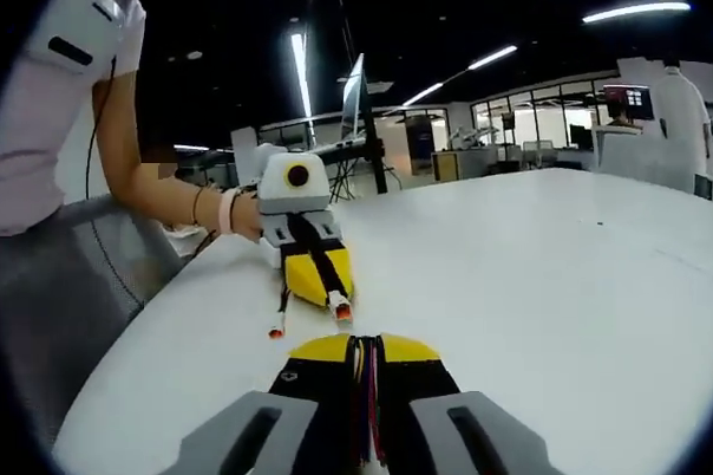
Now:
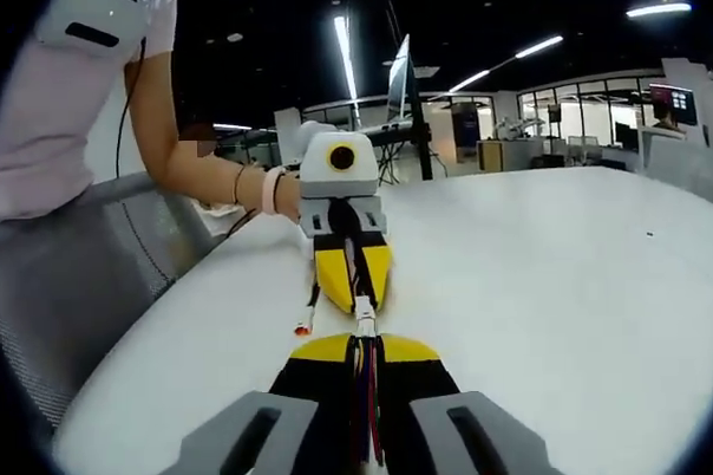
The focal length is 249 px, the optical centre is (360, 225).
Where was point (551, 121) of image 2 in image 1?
[505, 128]
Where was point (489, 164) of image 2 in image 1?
[444, 175]
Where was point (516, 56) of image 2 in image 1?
[469, 67]
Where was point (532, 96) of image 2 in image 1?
[486, 105]
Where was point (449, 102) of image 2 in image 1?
[403, 116]
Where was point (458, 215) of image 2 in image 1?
[414, 223]
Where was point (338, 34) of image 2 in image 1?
[294, 53]
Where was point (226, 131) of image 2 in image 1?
[184, 152]
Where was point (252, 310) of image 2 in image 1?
[225, 322]
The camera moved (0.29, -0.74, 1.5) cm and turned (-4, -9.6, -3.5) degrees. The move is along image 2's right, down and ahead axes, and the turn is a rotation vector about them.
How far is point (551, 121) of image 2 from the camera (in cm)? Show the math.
In image 1: (505, 128)
Lens distortion: too large to triangulate
Depth ≈ 331.6 cm
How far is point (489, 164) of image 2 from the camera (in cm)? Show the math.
In image 1: (444, 175)
Lens distortion: too large to triangulate
Depth ≈ 457.5 cm
